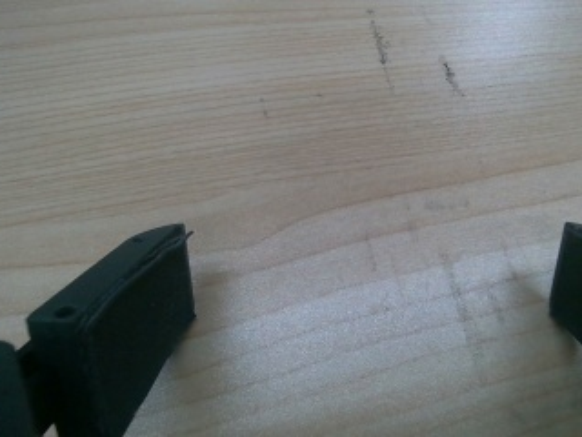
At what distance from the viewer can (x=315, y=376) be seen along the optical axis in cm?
9.3

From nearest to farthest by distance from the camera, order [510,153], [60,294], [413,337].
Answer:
[60,294] → [413,337] → [510,153]

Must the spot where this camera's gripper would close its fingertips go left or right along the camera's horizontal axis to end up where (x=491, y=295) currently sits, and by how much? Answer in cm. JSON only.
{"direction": "right", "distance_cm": 3.1}

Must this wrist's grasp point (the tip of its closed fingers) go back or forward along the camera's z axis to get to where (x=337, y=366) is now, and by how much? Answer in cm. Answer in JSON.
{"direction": "back", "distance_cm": 1.9}

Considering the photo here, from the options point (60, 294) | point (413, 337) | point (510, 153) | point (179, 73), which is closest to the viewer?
point (60, 294)

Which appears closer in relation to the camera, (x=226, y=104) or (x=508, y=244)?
(x=508, y=244)

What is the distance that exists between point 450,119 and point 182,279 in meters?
0.09

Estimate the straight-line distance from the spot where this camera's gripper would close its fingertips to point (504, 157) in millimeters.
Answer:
52

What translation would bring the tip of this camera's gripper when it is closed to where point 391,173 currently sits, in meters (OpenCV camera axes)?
(0.009, -0.021, 0.004)

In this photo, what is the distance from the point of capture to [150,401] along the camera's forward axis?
0.308 ft

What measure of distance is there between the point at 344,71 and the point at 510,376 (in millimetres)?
106

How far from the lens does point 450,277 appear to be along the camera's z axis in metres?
0.10

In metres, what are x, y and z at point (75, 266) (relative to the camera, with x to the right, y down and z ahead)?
(-0.058, 0.013, 0.112)

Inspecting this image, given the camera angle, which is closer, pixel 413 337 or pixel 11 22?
pixel 413 337

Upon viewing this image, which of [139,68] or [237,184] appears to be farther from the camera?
[139,68]

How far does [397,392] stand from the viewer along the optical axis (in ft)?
0.29

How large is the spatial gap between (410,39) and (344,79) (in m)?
0.03

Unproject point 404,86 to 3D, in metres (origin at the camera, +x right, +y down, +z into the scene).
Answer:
(0.039, -0.045, 0.131)

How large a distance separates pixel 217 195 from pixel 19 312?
0.06 meters

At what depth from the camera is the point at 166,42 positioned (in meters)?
0.15

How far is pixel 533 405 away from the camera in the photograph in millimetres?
85

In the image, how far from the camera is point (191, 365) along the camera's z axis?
9.7 centimetres

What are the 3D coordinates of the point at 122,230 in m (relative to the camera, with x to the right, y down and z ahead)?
(-0.047, 0.003, 0.116)

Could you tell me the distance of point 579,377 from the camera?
0.282 ft

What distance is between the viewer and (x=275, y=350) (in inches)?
3.79

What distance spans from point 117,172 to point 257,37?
7.0 centimetres

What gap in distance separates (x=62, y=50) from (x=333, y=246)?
12.5 cm
